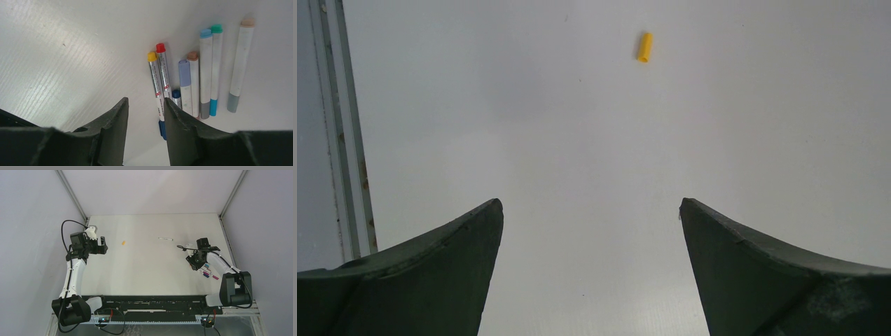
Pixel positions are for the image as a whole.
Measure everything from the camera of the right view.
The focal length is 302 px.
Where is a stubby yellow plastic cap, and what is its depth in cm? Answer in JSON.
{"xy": [645, 47], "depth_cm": 33.9}
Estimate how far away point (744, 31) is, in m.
0.35
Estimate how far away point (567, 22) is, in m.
0.34
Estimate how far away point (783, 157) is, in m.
0.34
